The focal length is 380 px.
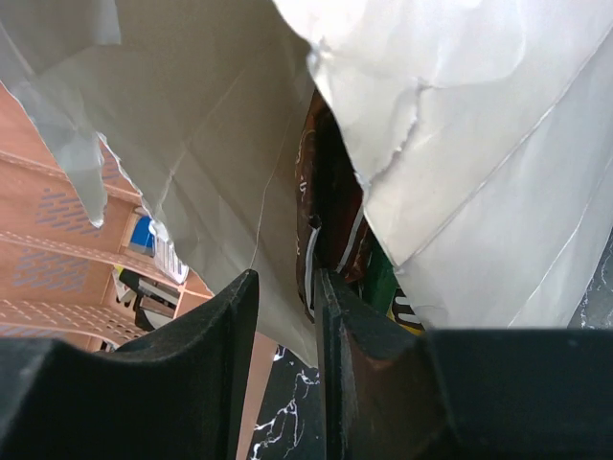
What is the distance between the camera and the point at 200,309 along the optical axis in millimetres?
98

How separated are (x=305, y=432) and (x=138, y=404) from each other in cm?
34.9

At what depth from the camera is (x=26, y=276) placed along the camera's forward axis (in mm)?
470

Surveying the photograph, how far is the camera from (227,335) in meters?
0.09

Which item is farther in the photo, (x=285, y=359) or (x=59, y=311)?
(x=59, y=311)

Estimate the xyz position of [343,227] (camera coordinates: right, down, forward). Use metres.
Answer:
(0.014, -0.002, 0.150)

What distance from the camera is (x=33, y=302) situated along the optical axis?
0.47 metres

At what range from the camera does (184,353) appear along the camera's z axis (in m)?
0.07

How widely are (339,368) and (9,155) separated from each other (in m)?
0.51

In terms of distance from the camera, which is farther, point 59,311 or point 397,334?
point 59,311

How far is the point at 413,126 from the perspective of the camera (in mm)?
95

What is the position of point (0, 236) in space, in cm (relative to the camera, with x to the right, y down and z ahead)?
(-36.4, 0.3, 44.2)

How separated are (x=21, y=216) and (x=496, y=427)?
1.855 feet

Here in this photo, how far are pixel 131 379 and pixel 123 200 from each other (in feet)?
1.87

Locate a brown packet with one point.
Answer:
(330, 192)

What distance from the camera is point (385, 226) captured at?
0.336ft

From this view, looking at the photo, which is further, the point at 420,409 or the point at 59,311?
the point at 59,311

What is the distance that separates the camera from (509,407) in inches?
1.21
